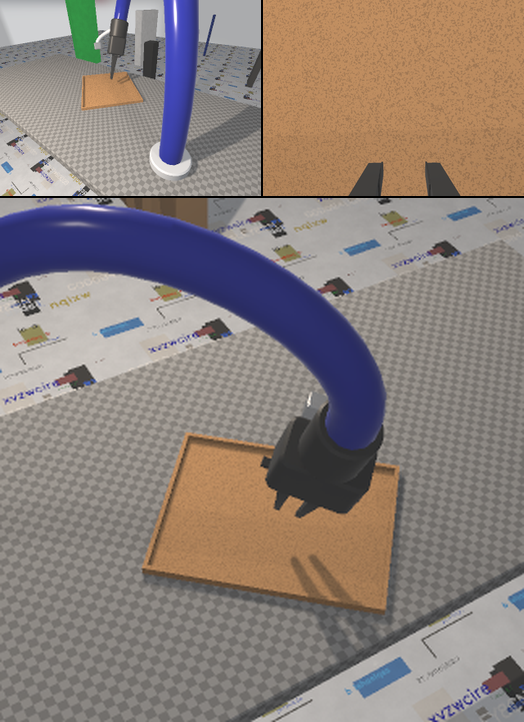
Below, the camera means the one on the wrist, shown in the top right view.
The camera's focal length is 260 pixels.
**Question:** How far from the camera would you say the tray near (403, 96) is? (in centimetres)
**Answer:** About 15.1 cm from the camera.

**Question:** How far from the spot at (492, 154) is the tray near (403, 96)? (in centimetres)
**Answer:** 5.9 cm or so.

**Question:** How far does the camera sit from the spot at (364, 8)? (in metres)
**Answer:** 0.155 m from the camera.

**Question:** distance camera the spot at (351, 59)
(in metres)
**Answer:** The spot at (351, 59) sits about 0.159 m away.

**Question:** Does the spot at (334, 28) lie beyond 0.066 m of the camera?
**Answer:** Yes

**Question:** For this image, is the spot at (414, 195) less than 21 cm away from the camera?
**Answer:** Yes

